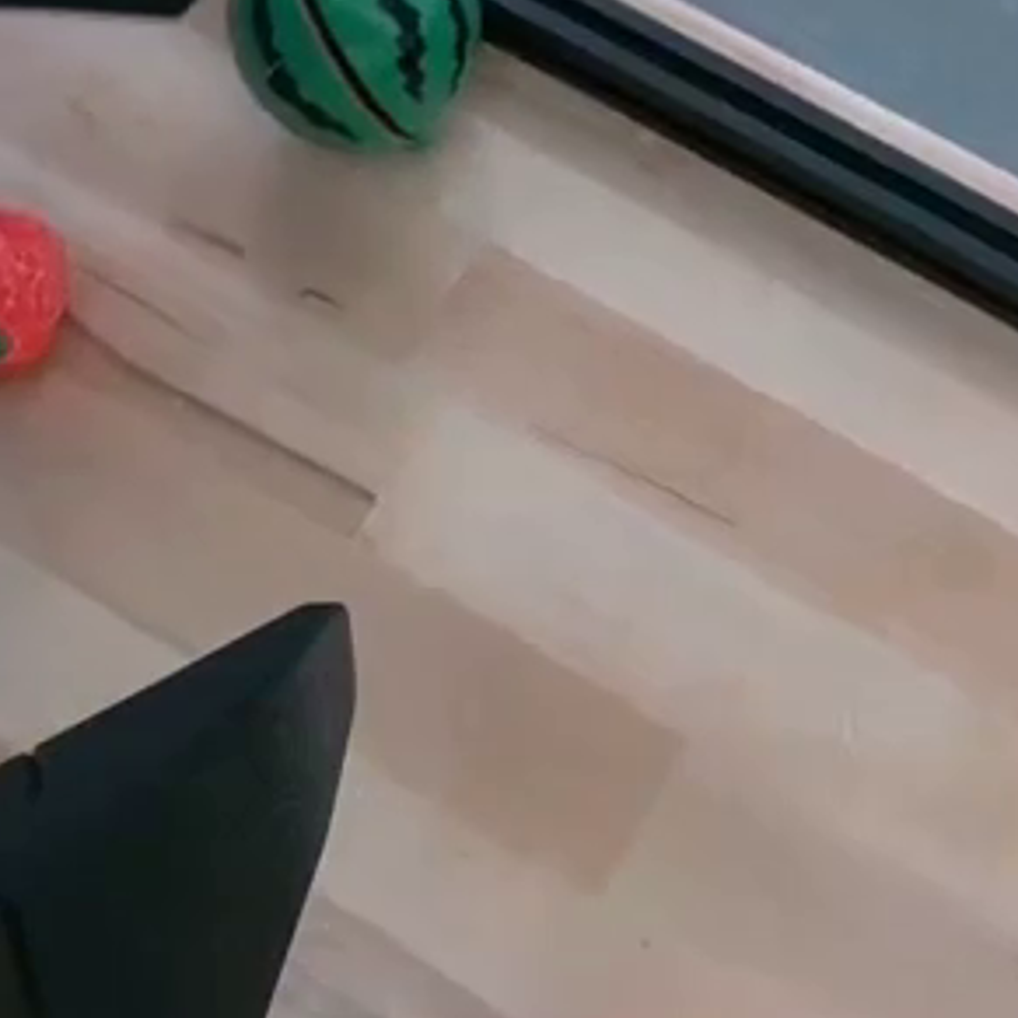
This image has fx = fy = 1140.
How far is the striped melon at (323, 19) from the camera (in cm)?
27.5
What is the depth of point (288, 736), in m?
0.087
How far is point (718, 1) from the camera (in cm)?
135.4
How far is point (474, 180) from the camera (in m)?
0.315
